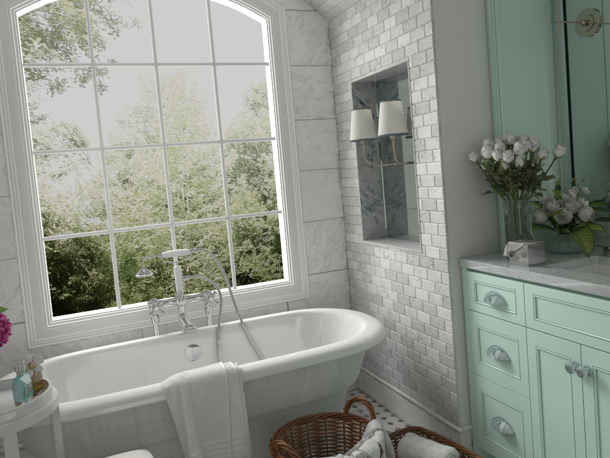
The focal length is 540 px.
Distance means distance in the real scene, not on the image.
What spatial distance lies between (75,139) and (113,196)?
0.99 metres

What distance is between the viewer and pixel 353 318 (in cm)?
340

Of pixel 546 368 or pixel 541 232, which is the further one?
pixel 541 232

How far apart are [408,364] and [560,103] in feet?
5.90

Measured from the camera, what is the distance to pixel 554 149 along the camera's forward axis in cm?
265

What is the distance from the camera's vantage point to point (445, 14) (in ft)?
9.20

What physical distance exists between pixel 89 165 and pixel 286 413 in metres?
6.32

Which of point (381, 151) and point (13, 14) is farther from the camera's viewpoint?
point (381, 151)

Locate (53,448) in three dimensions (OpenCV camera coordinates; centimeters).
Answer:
(-112, 98, 246)

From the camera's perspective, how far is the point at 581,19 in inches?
111

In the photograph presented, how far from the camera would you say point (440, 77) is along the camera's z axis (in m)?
2.82

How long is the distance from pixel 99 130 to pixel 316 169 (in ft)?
4.88

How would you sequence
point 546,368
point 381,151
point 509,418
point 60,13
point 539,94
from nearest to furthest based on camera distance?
point 546,368, point 509,418, point 539,94, point 381,151, point 60,13

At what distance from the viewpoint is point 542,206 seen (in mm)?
2848

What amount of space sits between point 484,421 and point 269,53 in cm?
267

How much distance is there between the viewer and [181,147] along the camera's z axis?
852 centimetres

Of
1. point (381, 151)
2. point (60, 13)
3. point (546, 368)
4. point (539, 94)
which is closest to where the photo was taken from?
point (546, 368)

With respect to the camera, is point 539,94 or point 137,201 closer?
point 539,94

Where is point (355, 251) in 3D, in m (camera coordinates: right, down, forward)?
(0.37, 0.16, 3.91)

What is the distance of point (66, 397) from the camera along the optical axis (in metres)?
3.02

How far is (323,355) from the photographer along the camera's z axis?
9.14 feet

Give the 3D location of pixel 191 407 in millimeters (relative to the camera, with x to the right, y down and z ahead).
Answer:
(-510, 803, 2471)

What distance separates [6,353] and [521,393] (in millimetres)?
2863
